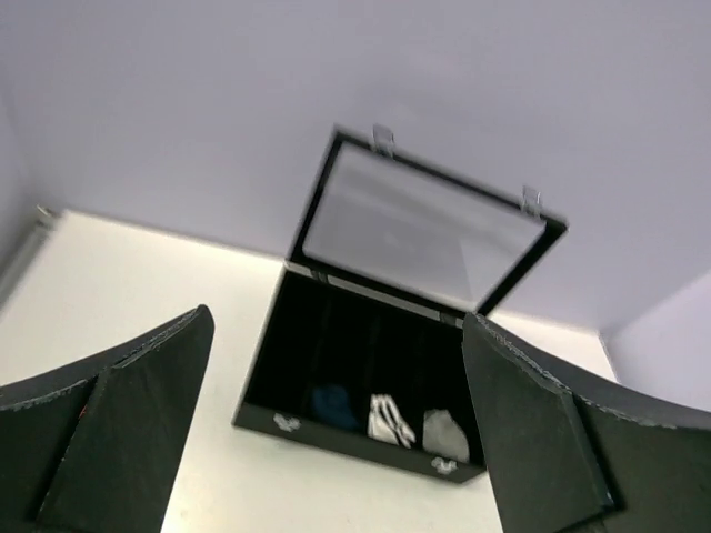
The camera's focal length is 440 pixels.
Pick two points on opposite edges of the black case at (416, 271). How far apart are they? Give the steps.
Actual span ≈ 41.2 cm
Edge pixels: (354, 456), (450, 172)
Span in the image = √((450 - 354)² + (456 - 172)²) = 300 px
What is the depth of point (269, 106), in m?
0.585
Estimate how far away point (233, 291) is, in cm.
72.6
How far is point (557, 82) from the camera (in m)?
0.560
